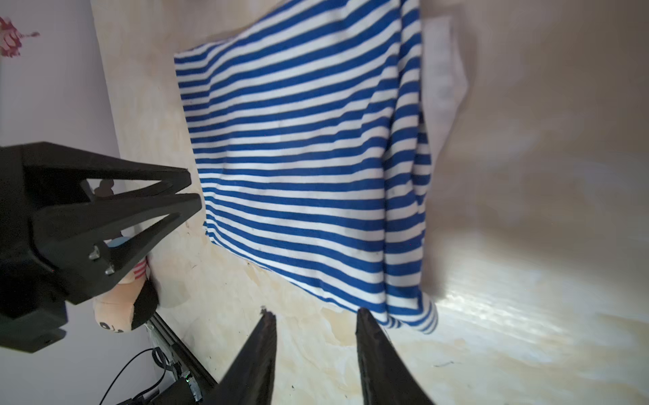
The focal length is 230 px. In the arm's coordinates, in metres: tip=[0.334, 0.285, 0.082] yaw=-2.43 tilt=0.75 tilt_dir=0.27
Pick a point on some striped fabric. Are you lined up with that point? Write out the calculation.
Striped fabric: pixel (301, 95)
Going straight down, the gripper lands at: (360, 280)
Gap right in the image ≈ -0.054 m
Gap up in the image ≈ 0.100 m
Image right, in the arm's axes = (cos(yaw), sin(yaw)) = (cos(-2.43), sin(-2.43)) = (-0.757, -0.653)
Image up, in the arm's axes = (-sin(yaw), cos(yaw)) = (0.653, -0.757)
Move = gap right * image right + gap up * image up = -0.054 * (-0.757, -0.653) + 0.100 * (0.653, -0.757) = (0.106, -0.040) m
New position = tip + move = (0.334, 0.285) + (0.106, -0.040) = (0.440, 0.245) m
Distance to move = sqrt(0.106^2 + (-0.040)^2) = 0.113 m
Lined up (within 0.02 m)? 0.113 >= 0.02, so no
